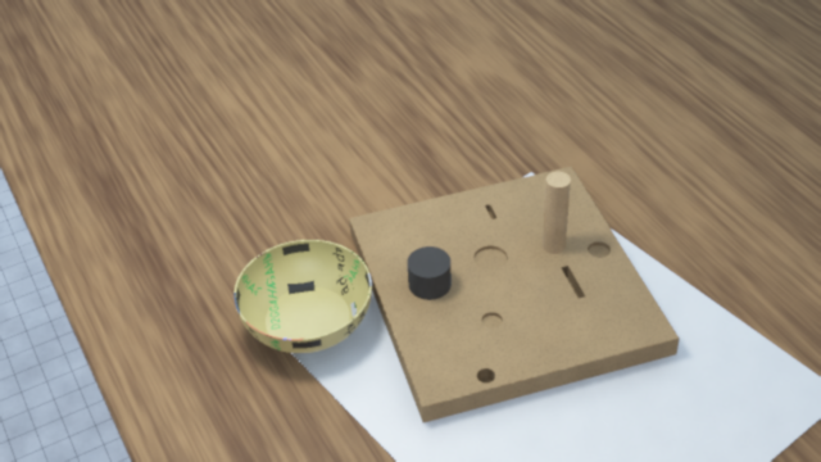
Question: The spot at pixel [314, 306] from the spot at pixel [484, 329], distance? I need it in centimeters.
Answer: 14

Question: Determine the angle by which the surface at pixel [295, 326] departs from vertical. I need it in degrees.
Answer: 90

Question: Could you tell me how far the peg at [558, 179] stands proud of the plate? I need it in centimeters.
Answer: 7

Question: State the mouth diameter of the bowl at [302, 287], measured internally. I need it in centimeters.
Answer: 10

